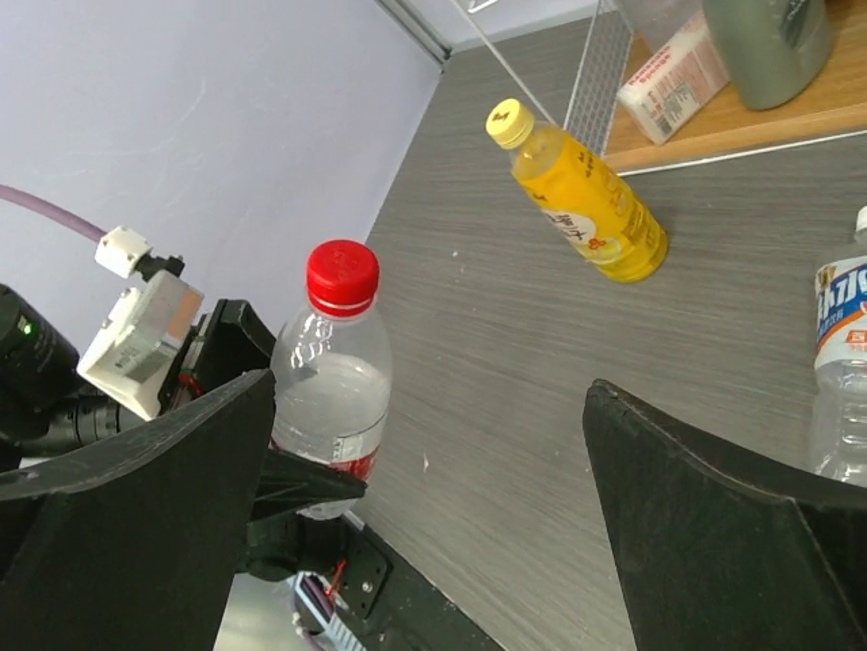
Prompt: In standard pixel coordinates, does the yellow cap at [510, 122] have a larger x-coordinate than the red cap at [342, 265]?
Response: yes

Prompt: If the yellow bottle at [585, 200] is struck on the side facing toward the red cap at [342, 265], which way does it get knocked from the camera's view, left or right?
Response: right

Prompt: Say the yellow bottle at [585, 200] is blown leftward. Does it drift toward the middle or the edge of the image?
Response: the middle

